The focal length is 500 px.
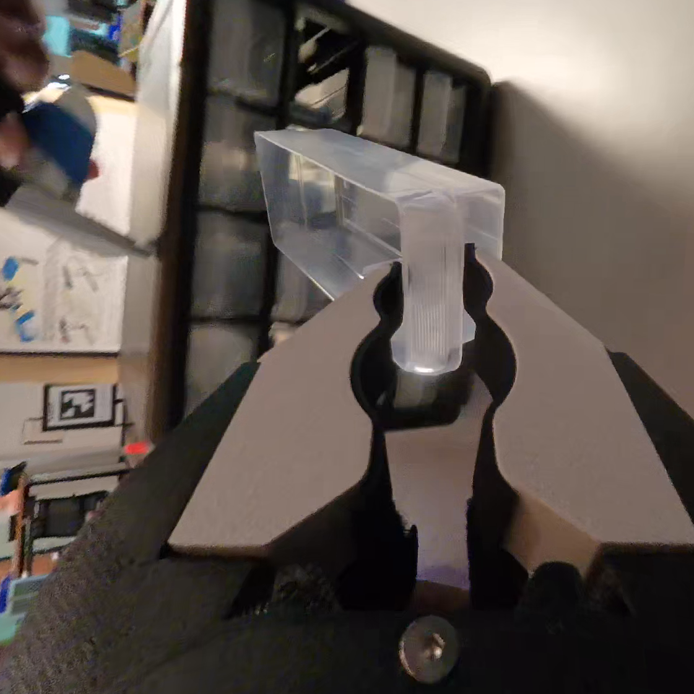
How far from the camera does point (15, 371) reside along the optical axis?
64.6 centimetres

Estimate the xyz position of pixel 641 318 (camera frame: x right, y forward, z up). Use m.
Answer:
(0.163, 0.250, 0.015)

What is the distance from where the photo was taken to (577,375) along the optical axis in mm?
85

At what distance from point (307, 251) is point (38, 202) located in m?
0.118

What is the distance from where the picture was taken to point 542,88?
310mm

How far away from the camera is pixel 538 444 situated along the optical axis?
0.074m

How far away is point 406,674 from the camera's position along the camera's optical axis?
0.169 ft

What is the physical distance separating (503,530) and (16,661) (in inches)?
2.29

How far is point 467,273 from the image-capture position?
13.3 centimetres

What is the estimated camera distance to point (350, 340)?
0.101m

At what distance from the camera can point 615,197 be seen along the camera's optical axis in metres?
0.263

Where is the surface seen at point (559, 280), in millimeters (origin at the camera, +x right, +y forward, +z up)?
(138, 299, 43)

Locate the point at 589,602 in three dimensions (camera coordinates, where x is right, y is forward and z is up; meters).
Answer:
(0.031, 0.062, -0.033)

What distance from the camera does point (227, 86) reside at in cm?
26.7
